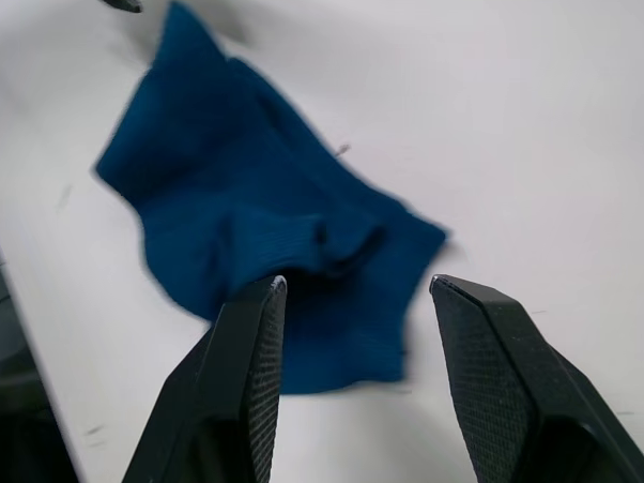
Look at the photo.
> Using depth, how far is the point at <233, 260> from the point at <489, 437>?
Approx. 10.6 cm.
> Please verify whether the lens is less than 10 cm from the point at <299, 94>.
No.
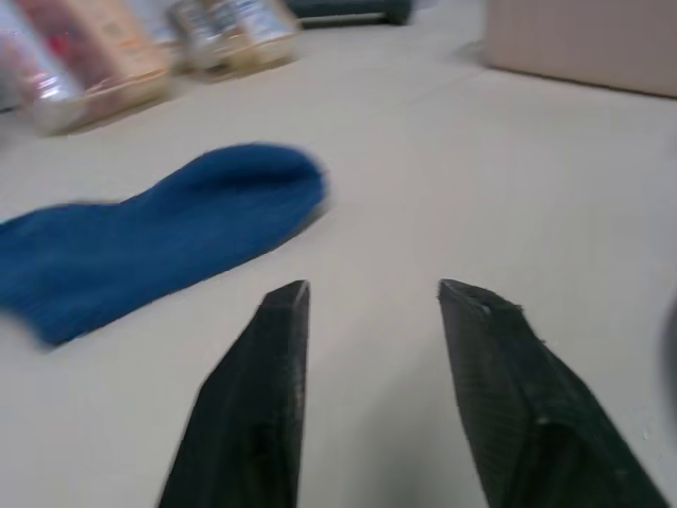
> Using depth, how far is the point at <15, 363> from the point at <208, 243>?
Approx. 8.7 cm.
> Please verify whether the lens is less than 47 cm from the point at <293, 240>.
Yes.
